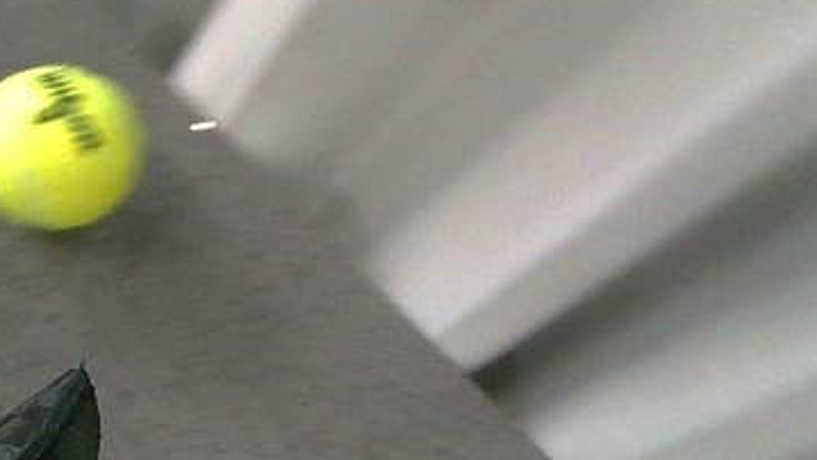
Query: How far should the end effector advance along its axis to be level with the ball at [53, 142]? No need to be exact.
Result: ~10 inches
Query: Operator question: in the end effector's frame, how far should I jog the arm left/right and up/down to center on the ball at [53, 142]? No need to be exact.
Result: Left: 6 inches and down: 4 inches
